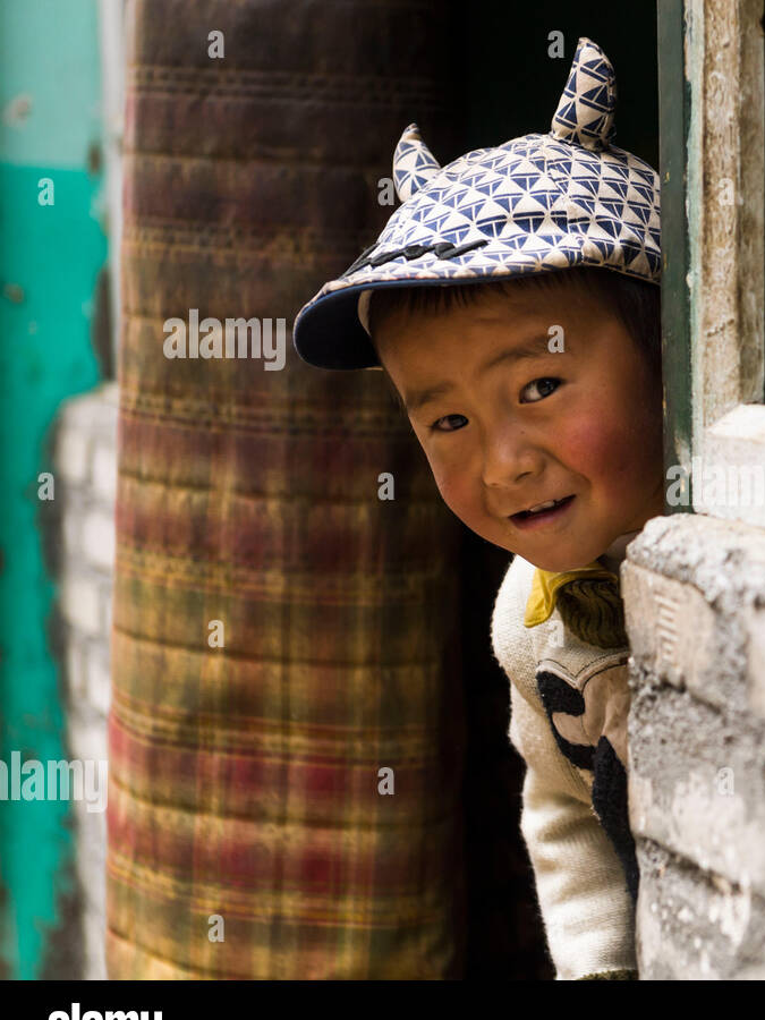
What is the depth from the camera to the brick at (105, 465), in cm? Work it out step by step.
Opposite edges: (105, 432), (104, 500)
Real size across the line of sight: about 4.5 cm
Size in the image = sqrt((105 - 104)^2 + (500 - 432)^2) = 68 px
Focal length: about 5010 px
Depth = focal length * real size / size in the image = 5010 * 4.5 / 68 = 331.5 cm
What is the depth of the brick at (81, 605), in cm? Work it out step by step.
Opposite edges: (85, 577), (85, 635)
Real size across the line of sight: about 4.0 cm
Size in the image = 635 - 577 = 58 px
Depth = focal length * real size / size in the image = 5010 * 4.0 / 58 = 345.5 cm
